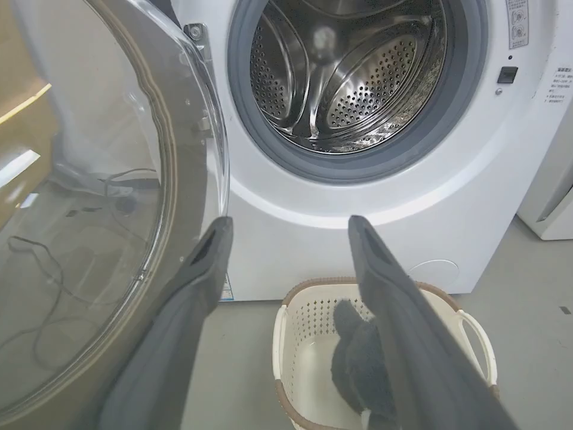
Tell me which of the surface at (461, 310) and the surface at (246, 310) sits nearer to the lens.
The surface at (461, 310), I think.
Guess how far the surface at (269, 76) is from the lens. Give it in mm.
About 718 millimeters from the camera.
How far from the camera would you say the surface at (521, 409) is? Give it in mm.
It's 472 millimeters away.
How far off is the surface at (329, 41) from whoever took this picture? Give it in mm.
640 millimeters or so.
